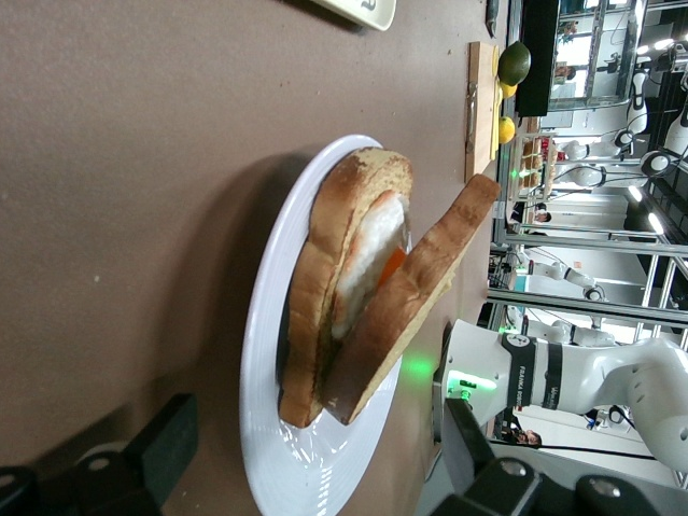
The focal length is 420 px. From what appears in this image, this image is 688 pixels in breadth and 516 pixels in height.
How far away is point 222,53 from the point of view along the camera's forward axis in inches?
6.78

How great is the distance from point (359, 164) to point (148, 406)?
135mm

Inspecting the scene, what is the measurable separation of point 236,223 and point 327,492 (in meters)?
0.163

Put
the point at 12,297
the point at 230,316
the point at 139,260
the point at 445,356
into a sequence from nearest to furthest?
the point at 12,297 < the point at 139,260 < the point at 230,316 < the point at 445,356

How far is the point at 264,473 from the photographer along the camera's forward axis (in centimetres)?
17.5

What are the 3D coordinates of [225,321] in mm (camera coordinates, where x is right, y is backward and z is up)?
(-54, -190, -29)

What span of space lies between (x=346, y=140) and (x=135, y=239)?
0.362 feet

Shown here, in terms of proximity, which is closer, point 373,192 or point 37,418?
point 37,418

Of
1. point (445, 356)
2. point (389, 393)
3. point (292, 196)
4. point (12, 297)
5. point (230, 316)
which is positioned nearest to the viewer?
point (12, 297)

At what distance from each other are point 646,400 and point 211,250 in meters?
0.688

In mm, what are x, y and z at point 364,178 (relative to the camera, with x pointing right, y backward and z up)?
(9, -194, 37)

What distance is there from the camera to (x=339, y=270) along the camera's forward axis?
0.198 metres

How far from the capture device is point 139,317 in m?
0.147

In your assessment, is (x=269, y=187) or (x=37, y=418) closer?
(x=37, y=418)

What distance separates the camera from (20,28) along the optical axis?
10.7cm

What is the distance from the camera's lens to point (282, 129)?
21.7 cm

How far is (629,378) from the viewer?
64.6 cm

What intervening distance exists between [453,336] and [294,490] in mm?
571

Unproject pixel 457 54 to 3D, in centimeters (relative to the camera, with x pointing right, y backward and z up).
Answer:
(16.4, -60.4, 29.5)

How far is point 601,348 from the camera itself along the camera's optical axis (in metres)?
0.682

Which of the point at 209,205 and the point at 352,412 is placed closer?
the point at 209,205

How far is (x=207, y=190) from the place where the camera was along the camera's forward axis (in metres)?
0.172

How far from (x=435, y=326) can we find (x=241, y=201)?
0.512 metres
